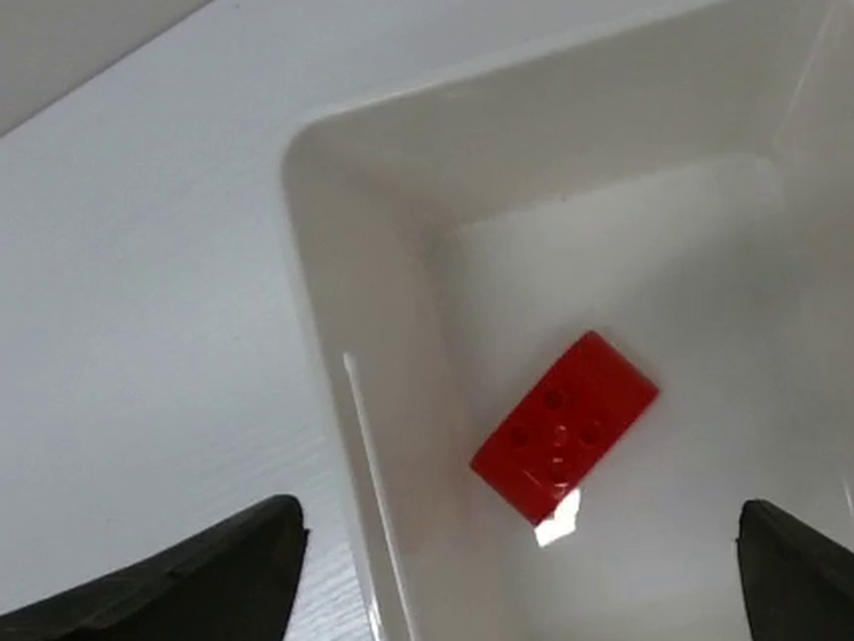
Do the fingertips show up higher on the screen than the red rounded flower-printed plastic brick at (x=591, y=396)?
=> no
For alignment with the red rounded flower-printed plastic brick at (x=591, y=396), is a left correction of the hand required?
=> no
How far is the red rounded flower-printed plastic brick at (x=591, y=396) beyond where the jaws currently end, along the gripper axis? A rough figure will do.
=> about 3 in
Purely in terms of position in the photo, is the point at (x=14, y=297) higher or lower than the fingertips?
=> higher
